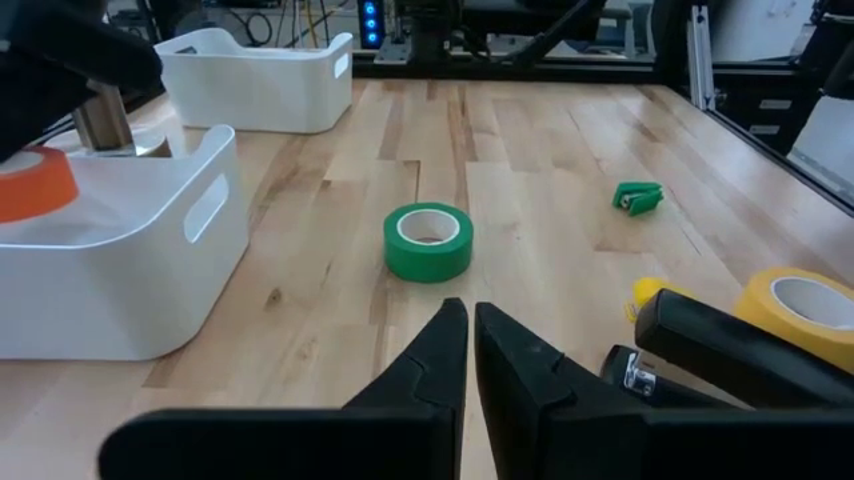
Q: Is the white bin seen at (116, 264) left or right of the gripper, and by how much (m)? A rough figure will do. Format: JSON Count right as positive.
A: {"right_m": -0.15}
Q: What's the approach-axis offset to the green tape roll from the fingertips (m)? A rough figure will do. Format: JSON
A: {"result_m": 0.20}
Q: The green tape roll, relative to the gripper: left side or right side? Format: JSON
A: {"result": "left"}
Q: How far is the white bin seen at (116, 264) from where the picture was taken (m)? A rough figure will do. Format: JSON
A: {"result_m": 0.19}
